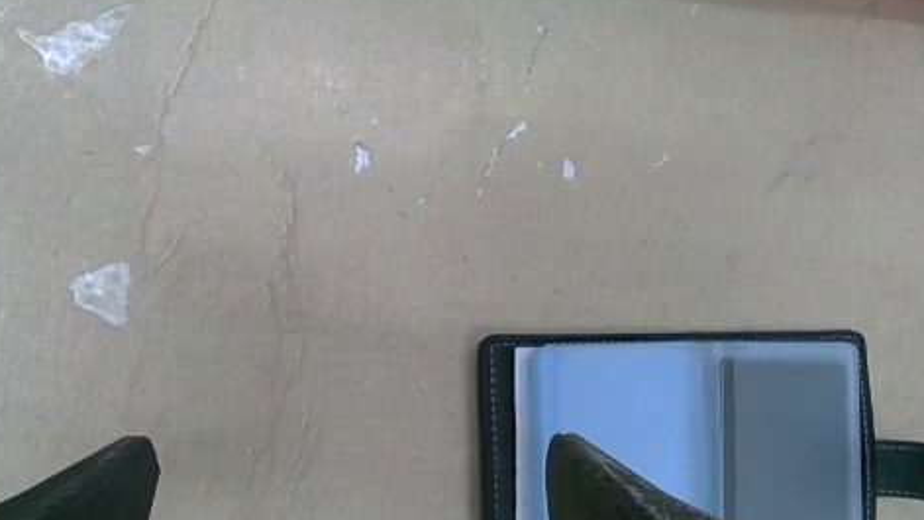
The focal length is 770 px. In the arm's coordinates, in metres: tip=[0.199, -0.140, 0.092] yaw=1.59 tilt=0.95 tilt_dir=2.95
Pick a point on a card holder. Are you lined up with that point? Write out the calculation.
Card holder: pixel (762, 436)
Where the gripper would land, going straight down: (283, 433)
Gap right in the picture: about 0.163 m
Gap up in the picture: about -0.004 m
Picture right, in the arm's axes = (cos(yaw), sin(yaw)) = (cos(1.59), sin(1.59)) = (-0.019, 1.000)
Picture up, in the arm's axes = (-sin(yaw), cos(yaw)) = (-1.000, -0.019)
Move = gap right * picture right + gap up * picture up = 0.163 * (-0.019, 1.000) + (-0.004) * (-1.000, -0.019) = (0.001, 0.163) m
Goal = tip + move = (0.199, -0.140) + (0.001, 0.163) = (0.200, 0.023) m
Distance to move = sqrt(0.001^2 + 0.163^2) = 0.163 m
Lined up (within 0.02 m)? 0.163 >= 0.02, so no
